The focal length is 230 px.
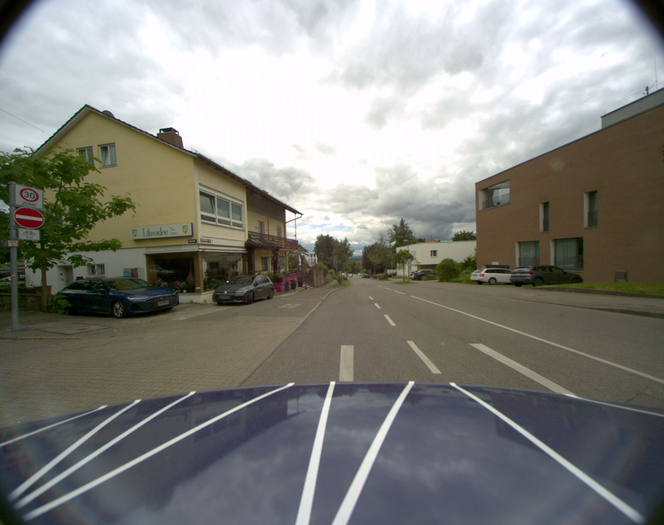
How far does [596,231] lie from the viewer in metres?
16.5

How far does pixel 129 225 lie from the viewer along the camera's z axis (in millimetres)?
11766

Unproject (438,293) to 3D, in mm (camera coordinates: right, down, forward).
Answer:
(7304, 1957, 16223)

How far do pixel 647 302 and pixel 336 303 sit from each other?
1226cm

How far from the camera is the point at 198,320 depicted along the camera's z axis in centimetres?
843

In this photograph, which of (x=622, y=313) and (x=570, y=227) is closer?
(x=622, y=313)

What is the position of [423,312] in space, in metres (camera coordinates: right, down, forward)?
(3.33, 1.76, 8.65)

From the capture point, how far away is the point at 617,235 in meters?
15.5

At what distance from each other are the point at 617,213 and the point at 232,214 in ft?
82.1

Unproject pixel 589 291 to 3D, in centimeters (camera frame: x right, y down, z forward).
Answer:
(1250, 126, 1139)

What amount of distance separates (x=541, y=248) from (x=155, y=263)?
94.0 feet

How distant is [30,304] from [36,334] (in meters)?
3.40

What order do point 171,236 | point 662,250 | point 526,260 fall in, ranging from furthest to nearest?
1. point 526,260
2. point 662,250
3. point 171,236

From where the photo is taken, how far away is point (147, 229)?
11.4 metres

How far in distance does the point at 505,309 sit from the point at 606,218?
580 inches

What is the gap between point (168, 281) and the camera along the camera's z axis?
49.5 ft

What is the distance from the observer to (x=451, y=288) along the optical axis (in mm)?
19890

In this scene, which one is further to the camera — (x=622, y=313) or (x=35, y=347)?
(x=622, y=313)

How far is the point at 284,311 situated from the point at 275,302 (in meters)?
3.17

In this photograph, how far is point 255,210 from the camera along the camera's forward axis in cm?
1960

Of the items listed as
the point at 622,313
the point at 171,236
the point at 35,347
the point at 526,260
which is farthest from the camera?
the point at 526,260

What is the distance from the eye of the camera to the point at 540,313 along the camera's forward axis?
324 inches

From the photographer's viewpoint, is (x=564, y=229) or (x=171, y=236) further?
(x=564, y=229)
